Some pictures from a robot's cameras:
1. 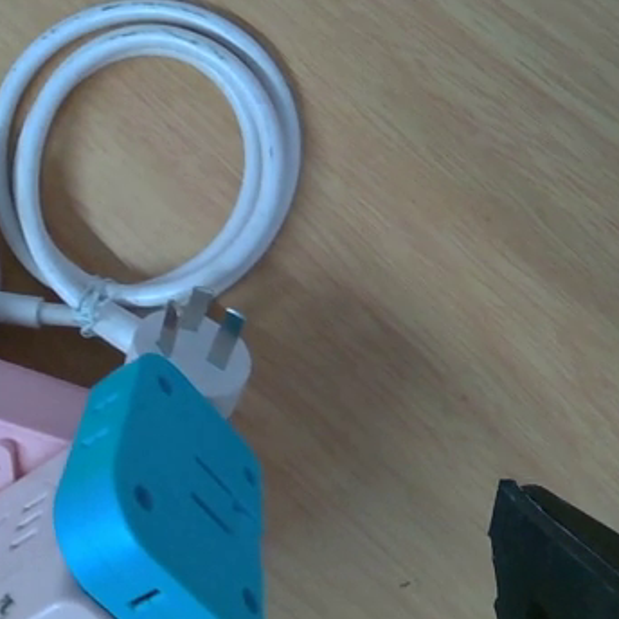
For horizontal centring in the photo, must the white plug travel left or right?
right
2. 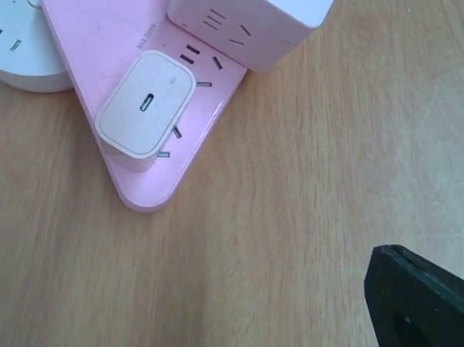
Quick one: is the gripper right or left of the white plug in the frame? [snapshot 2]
right
